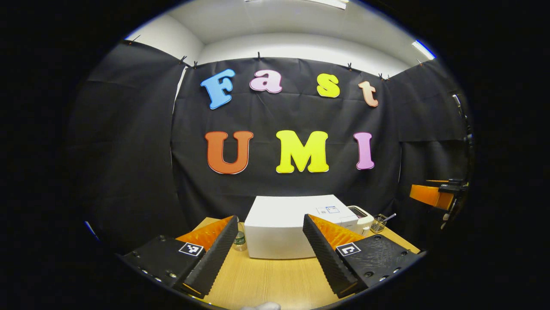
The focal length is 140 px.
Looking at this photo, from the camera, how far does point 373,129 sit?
781 mm

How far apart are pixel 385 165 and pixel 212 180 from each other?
1.19 m

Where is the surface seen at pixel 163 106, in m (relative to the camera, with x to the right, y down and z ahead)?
(-0.703, -0.368, 0.601)

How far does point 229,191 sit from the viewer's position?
0.77 meters

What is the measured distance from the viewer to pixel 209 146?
0.77 meters

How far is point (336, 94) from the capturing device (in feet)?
2.65

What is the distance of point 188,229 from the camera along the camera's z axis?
0.72 meters

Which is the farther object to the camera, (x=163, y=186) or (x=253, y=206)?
(x=163, y=186)

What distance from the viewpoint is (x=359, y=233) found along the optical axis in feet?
1.37

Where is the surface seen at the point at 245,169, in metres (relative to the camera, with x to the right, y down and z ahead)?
(-0.170, 0.078, 0.787)

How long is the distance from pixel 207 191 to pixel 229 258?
19.20 inches

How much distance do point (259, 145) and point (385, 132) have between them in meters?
0.92

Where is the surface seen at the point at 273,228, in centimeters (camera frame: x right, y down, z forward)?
(-0.2, 23.8, 35.8)

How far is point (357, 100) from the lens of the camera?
78.1cm

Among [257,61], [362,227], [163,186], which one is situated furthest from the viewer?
[257,61]

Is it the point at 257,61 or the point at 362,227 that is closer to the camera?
the point at 362,227

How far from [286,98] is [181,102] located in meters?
0.74

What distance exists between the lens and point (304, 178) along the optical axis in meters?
0.82

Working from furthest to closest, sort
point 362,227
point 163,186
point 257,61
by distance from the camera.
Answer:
1. point 257,61
2. point 163,186
3. point 362,227

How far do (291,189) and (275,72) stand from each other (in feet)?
2.93

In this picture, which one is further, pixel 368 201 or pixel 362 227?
pixel 368 201

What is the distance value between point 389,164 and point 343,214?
739mm

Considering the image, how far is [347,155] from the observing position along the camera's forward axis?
807 millimetres
